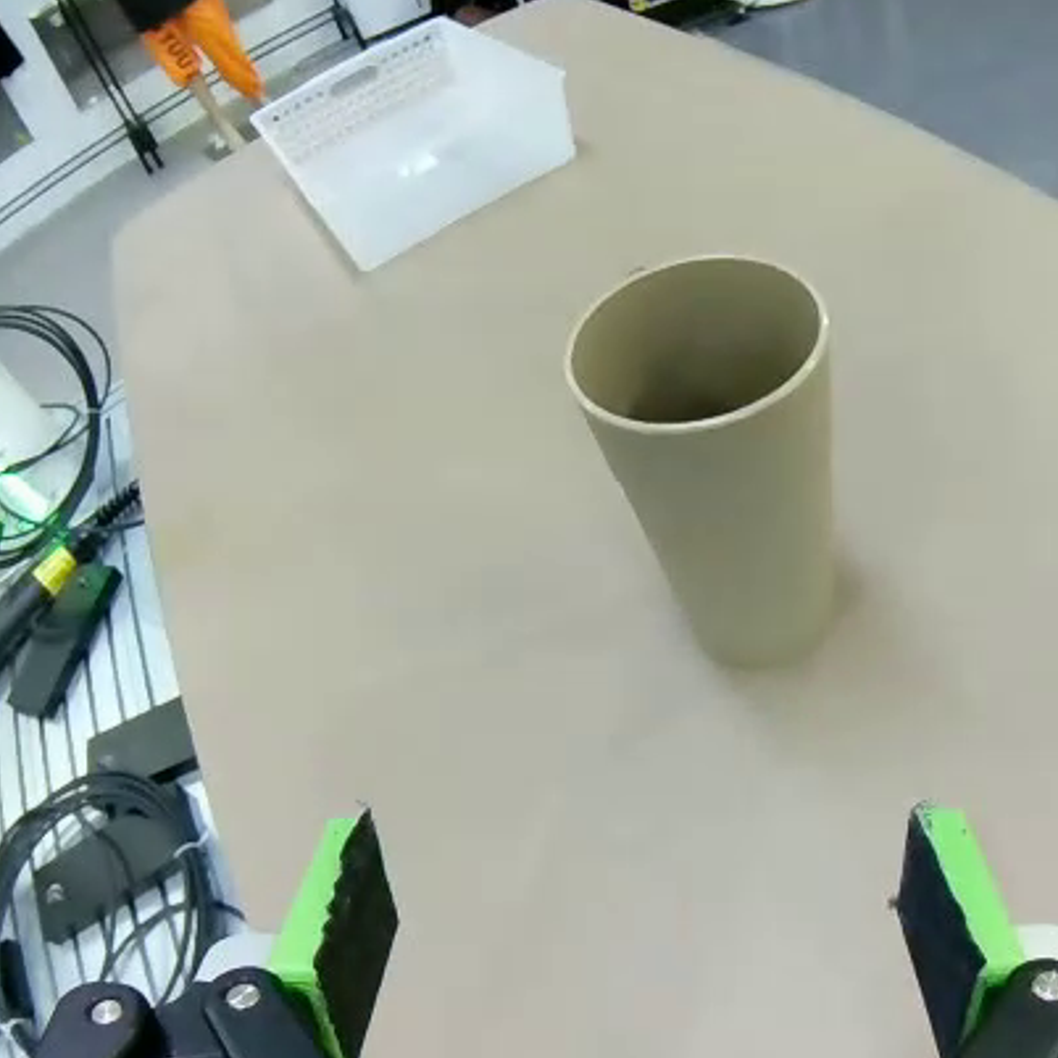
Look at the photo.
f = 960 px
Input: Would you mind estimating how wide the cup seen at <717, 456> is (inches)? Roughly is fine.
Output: 3 inches
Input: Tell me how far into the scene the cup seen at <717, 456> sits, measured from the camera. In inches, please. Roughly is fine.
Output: 12 inches
